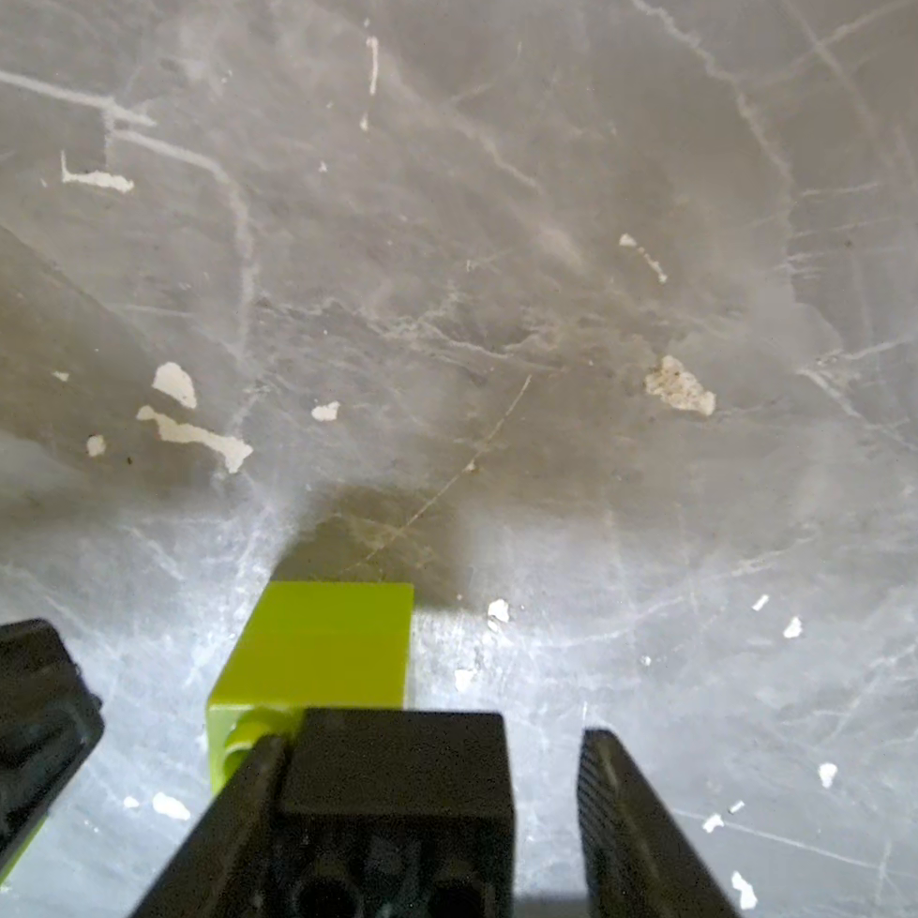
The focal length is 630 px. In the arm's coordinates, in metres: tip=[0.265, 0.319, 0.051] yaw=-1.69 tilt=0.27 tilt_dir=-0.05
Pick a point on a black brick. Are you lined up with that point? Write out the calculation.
Black brick: at (398, 774)
Where the gripper would land: (429, 765)
Offset right in the image ~ -0.004 m
Offset up in the image ~ 0.011 m
Image right, in the arm's axes = (cos(yaw), sin(yaw)) = (cos(-1.69), sin(-1.69)) = (-0.119, -0.993)
Image up, in the arm's axes = (-sin(yaw), cos(yaw)) = (0.993, -0.119)
Move = offset right * image right + offset up * image up = -0.004 * (-0.119, -0.993) + 0.011 * (0.993, -0.119) = (0.011, 0.003) m
Goal = tip + move = (0.265, 0.319) + (0.011, 0.003) = (0.276, 0.322) m
Length of the move = sqrt(0.011**2 + 0.003**2) = 0.011 m
Lined up (within 0.02 m)? 0.011 < 0.02, so yes
